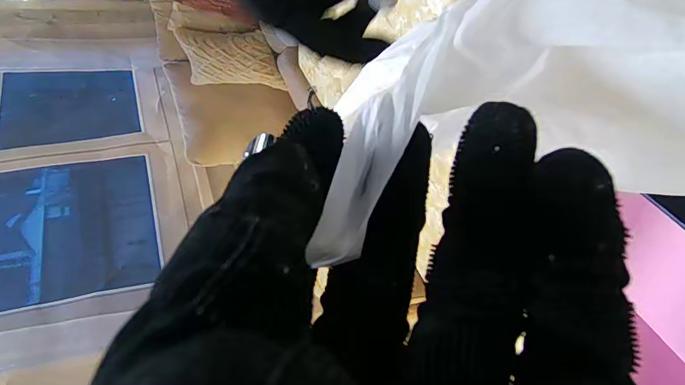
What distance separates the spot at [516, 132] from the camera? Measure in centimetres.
approx. 11.1 centimetres

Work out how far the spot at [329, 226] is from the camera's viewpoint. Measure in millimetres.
approx. 115 millimetres

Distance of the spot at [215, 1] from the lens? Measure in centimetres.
approx. 109.0 centimetres

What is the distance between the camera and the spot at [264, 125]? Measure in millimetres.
approx. 799 millimetres

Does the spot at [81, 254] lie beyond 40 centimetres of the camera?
yes

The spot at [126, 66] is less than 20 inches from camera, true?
no

